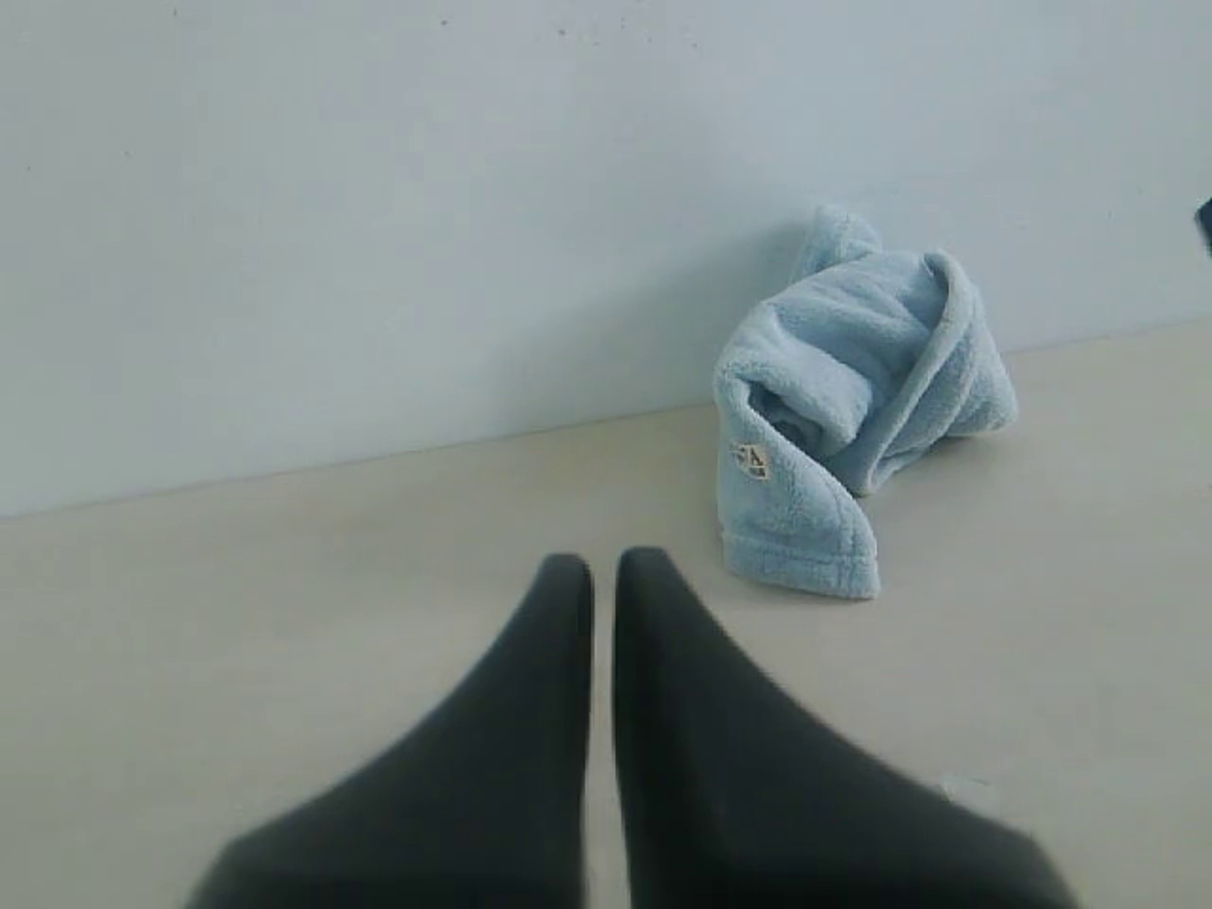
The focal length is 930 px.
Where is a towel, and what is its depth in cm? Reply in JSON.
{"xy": [851, 419], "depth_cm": 51.4}
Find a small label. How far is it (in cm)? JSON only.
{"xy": [752, 463], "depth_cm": 49.1}
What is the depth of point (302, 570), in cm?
55.9
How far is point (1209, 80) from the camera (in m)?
0.710
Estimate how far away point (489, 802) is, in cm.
6.2
